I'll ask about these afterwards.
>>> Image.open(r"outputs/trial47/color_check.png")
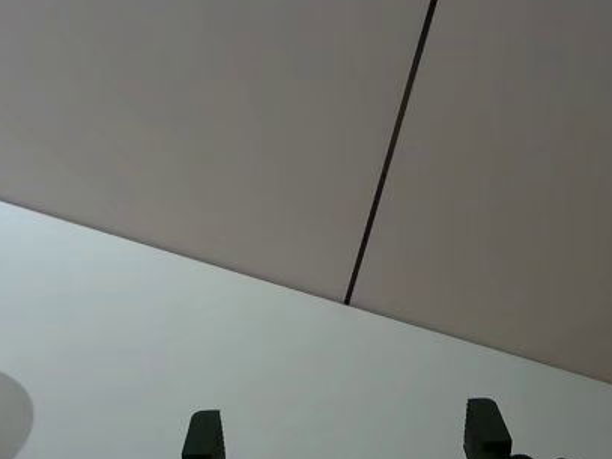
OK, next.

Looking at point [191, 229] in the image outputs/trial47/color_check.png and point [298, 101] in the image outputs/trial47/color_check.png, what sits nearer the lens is point [298, 101] in the image outputs/trial47/color_check.png.
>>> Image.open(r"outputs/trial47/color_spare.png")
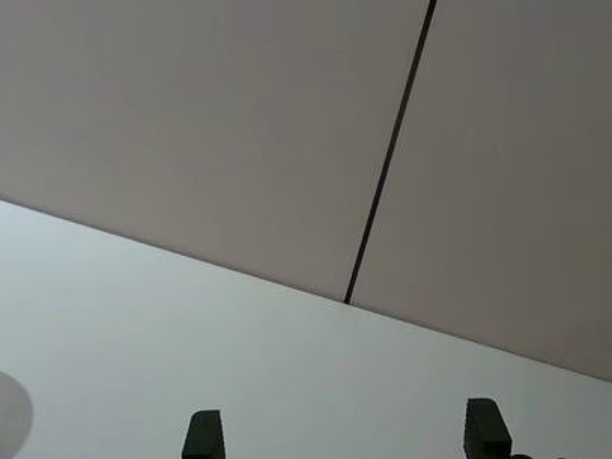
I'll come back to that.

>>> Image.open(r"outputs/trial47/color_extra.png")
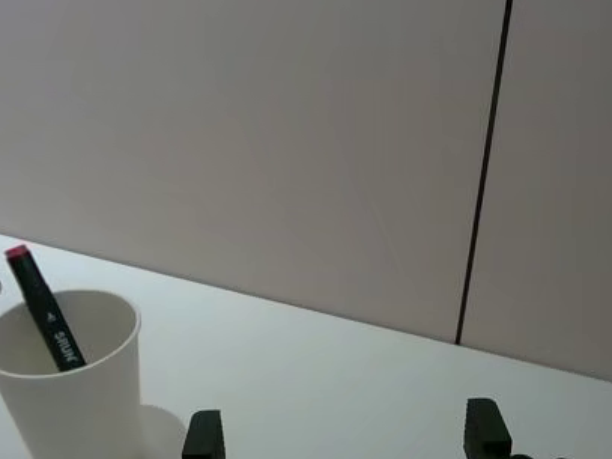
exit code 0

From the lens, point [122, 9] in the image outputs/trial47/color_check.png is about 0.41 metres away.
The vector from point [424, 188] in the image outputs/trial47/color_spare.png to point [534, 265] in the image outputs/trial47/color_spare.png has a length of 0.10 metres.
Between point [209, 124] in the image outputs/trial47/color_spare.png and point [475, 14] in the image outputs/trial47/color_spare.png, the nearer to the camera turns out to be point [475, 14] in the image outputs/trial47/color_spare.png.
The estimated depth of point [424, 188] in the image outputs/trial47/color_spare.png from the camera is 0.42 metres.
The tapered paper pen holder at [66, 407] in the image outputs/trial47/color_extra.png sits 0.33 metres from the camera.
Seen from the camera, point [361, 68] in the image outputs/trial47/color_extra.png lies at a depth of 0.45 metres.
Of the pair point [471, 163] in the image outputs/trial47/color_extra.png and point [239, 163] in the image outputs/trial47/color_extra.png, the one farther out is point [239, 163] in the image outputs/trial47/color_extra.png.
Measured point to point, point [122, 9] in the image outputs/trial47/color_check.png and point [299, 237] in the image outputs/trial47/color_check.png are 0.21 metres apart.
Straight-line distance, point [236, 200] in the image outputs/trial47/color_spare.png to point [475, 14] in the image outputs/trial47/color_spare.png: 0.22 metres.
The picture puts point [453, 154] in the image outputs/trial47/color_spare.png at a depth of 0.41 metres.
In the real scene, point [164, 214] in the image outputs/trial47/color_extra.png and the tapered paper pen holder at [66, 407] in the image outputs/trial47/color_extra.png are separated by 0.28 metres, point to point.
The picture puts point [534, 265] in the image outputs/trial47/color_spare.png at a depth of 0.43 metres.
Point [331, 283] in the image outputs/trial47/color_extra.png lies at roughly 0.54 metres from the camera.
